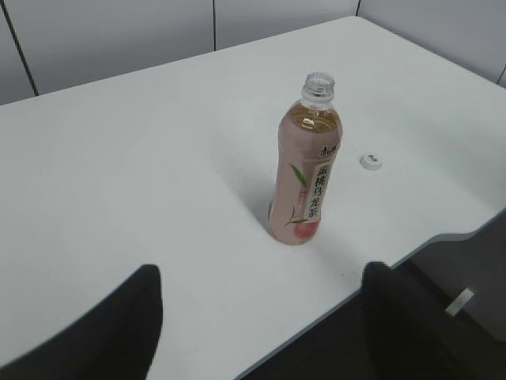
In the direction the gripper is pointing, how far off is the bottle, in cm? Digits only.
24
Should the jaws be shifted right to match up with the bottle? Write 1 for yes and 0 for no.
1
